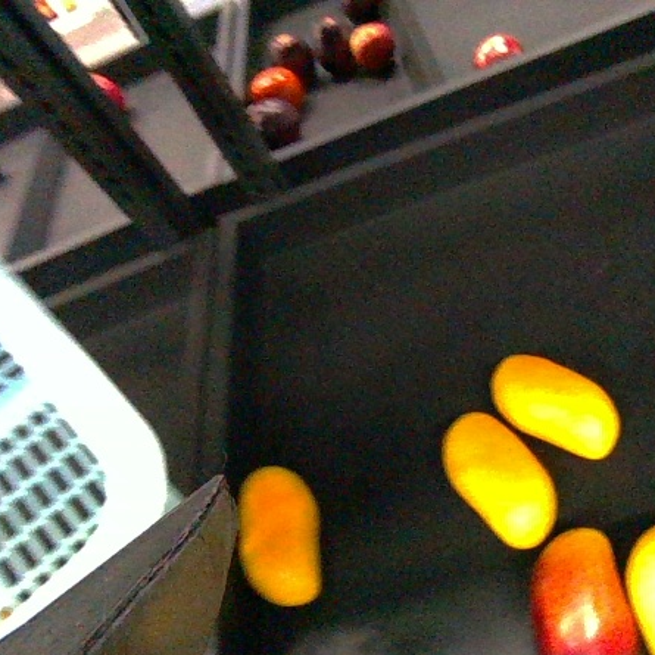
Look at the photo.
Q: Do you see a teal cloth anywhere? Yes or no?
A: No
Q: Find a smooth yellow-orange oblong mango. Give the pixel, then the depth in cm.
A: [499, 477], 44.8 centimetres
